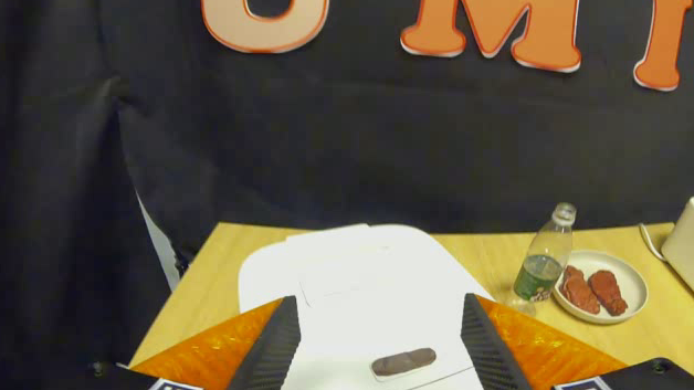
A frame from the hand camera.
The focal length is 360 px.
The plastic bottle at pixel (543, 263) sits 0.401 m from the camera.
The point at (239, 122) is at a depth of 0.710 m.
The point at (512, 341) appears at a camera distance of 0.107 m.
The point at (621, 221) has a depth from the camera of 0.702 m.
The point at (224, 64) appears at a camera distance of 0.640 m.
In camera coordinates, the point at (624, 377) has a depth of 0.062 m.
The camera sees the point at (639, 132) at a depth of 0.571 m.
